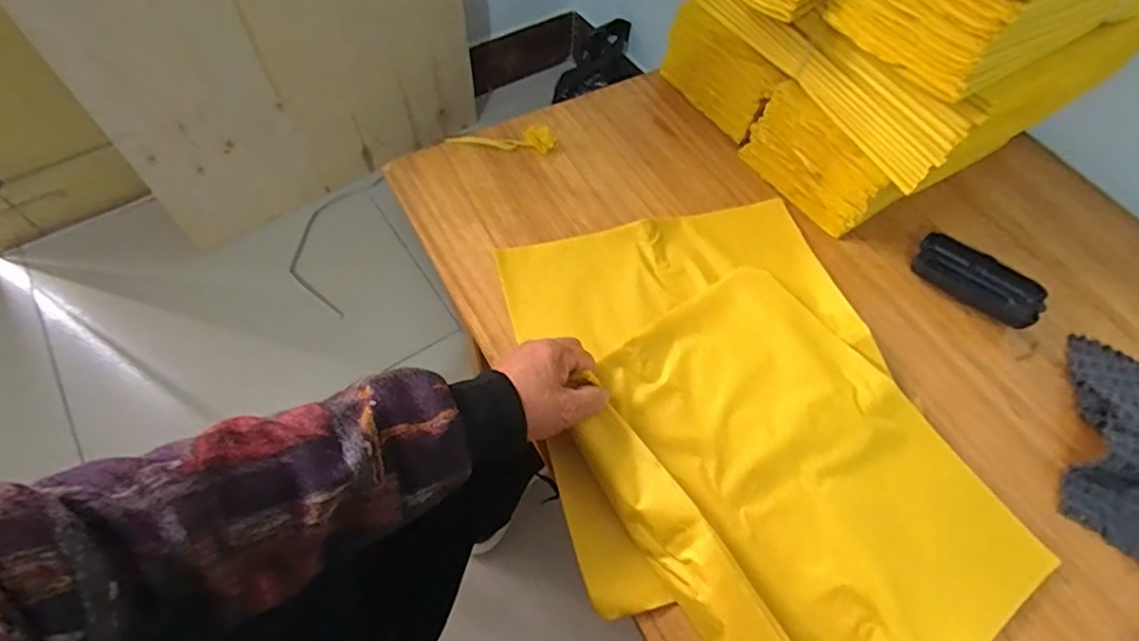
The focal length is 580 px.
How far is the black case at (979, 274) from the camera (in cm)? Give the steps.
Edges: (917, 249), (1044, 312)
Actual size ≈ 13.3 cm
Size in the image = √((1044 − 917)² + (312 − 249)²) = 142 px
Depth = focal length × actual size ÷ size in the image = 580 × 13.3 ÷ 142 = 54.3 cm
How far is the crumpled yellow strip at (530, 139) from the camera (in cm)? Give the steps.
Edges: (445, 139), (555, 147)
Actual size ≈ 11.5 cm
Size in the image = √((555 − 445)² + (147 − 139)²) = 110 px
Depth = focal length × actual size ÷ size in the image = 580 × 11.5 ÷ 110 = 60.6 cm
